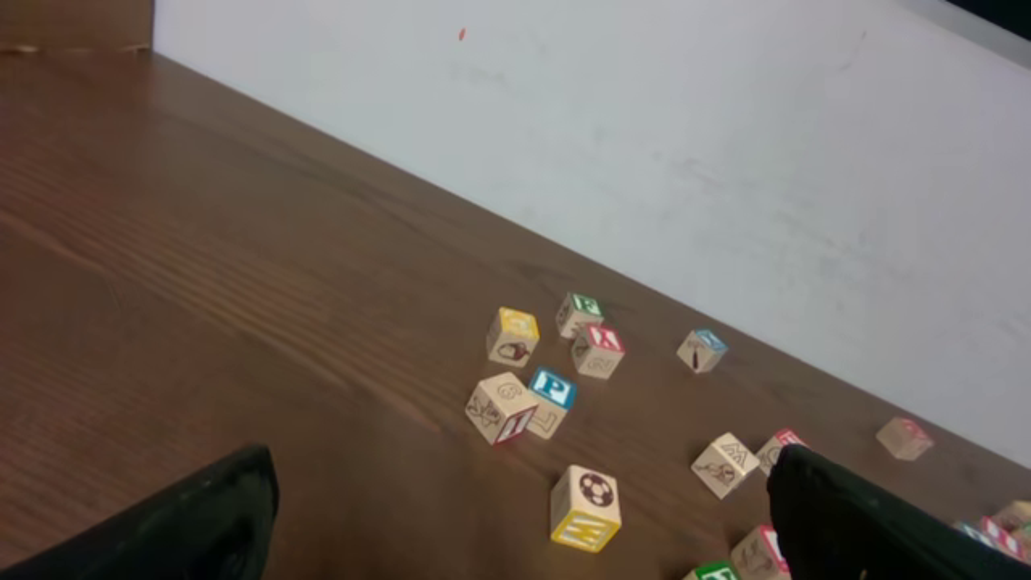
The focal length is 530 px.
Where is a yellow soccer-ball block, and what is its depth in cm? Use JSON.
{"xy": [585, 506], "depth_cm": 28.1}
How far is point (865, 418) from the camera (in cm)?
57.8
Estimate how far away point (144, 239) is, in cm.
35.6
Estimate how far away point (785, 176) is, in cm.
55.4
